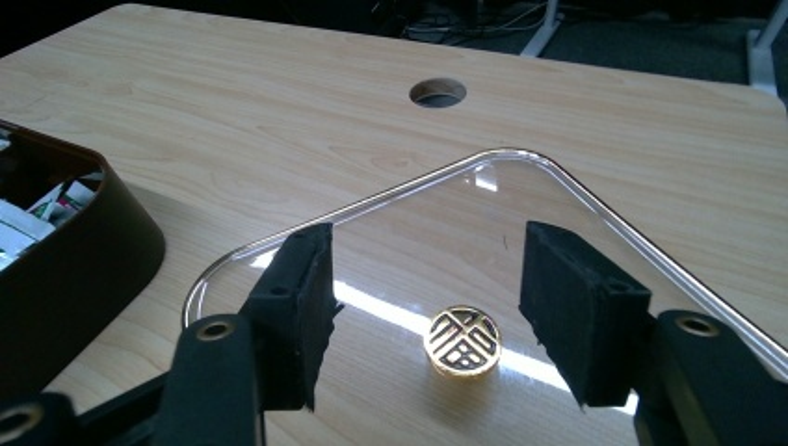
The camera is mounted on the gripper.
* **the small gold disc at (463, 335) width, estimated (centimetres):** 3.2
